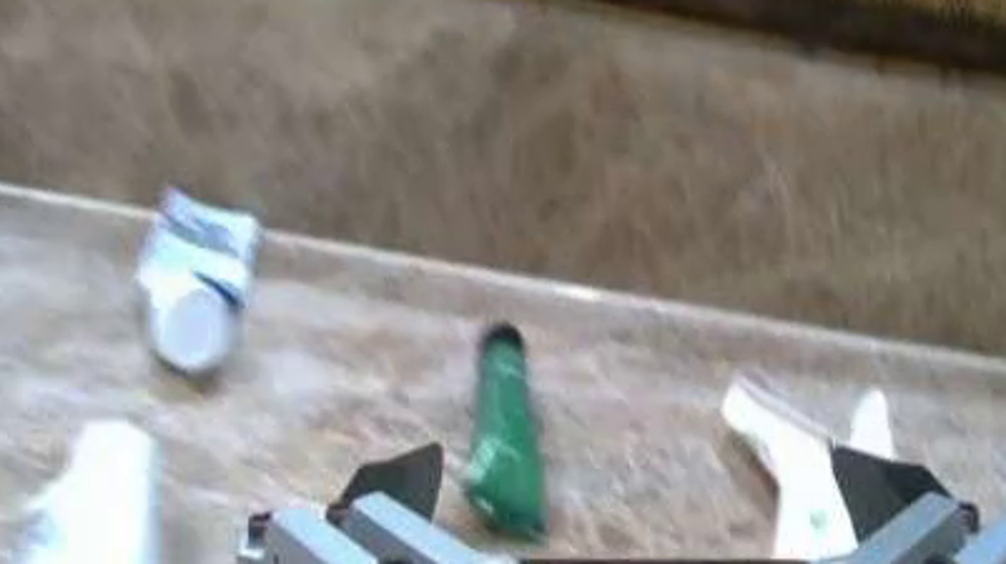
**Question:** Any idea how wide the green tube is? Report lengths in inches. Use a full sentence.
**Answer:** The physical width of the green tube comes out to 1.2 in.

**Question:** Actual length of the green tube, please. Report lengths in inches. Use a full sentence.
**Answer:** A ruler laid along the green tube would read about 3.7 in.

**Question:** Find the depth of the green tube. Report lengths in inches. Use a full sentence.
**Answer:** The green tube has a depth from the camera of 13.0 in.

